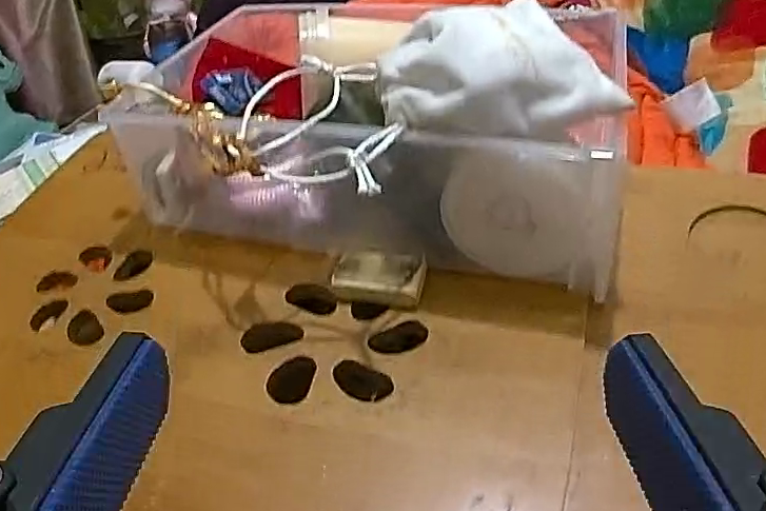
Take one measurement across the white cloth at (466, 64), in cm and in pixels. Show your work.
Real size ≈ 9.4 cm
Edge pixels: (380, 59), (604, 72)
Size in the image = √((604 - 380)² + (72 - 59)²) = 224 px
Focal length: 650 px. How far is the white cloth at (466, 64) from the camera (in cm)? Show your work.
Depth = focal length × real size / size in the image = 650 × 9.4 / 224 = 27.3 cm
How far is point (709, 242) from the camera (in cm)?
30.2
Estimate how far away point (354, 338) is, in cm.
27.5
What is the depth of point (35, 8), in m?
1.800
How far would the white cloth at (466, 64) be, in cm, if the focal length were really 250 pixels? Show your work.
Depth = focal length × real size / size in the image = 250 × 9.4 / 224 = 10.5 cm
